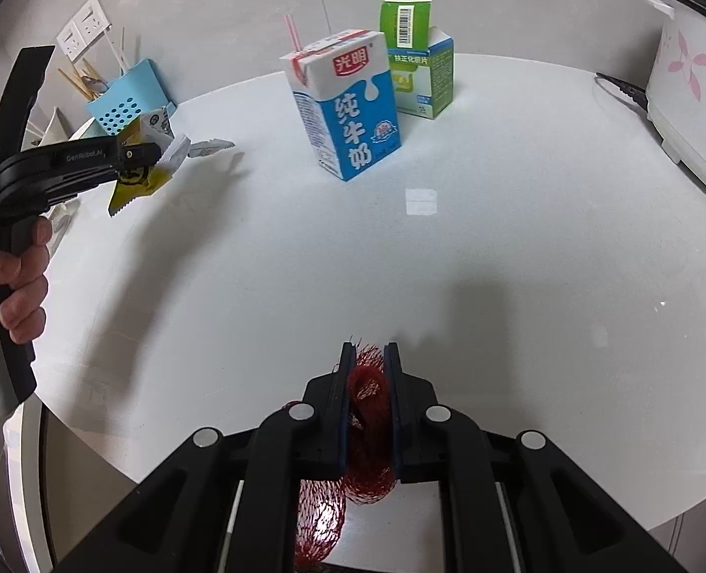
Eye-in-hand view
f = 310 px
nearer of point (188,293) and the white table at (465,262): the white table at (465,262)
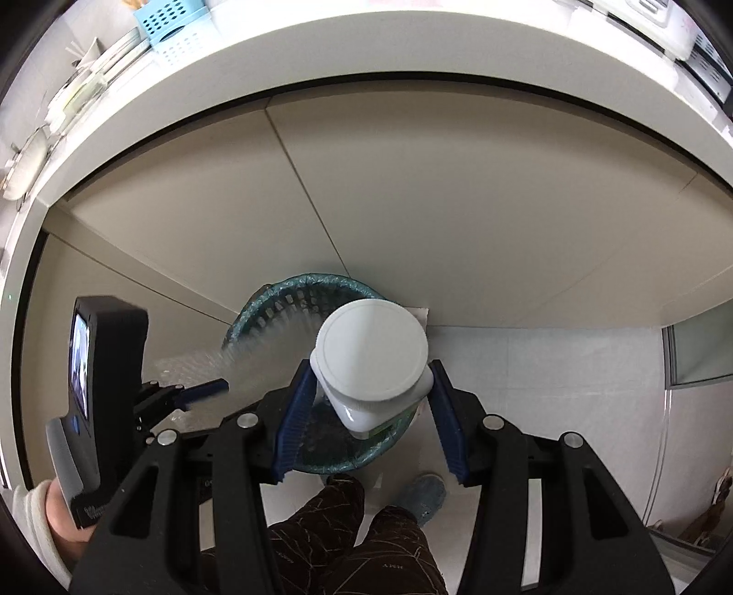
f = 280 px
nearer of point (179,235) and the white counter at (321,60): the white counter at (321,60)
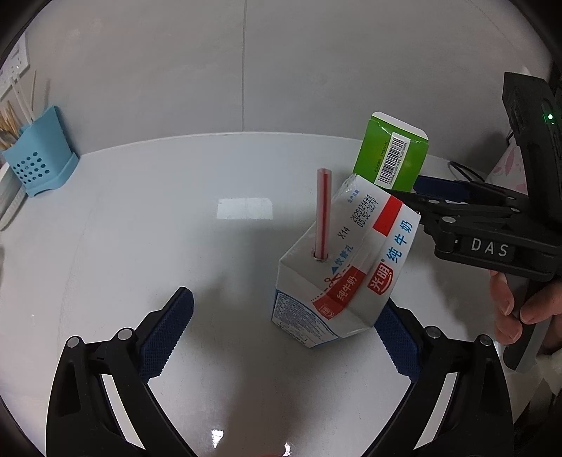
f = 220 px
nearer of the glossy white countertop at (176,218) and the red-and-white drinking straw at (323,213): the red-and-white drinking straw
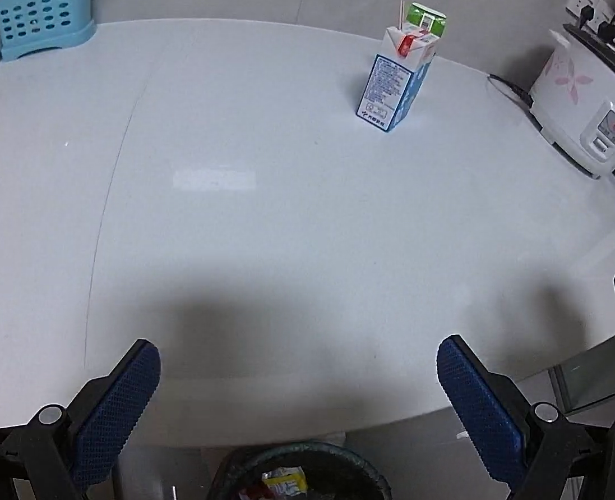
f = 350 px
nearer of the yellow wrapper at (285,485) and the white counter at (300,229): the white counter
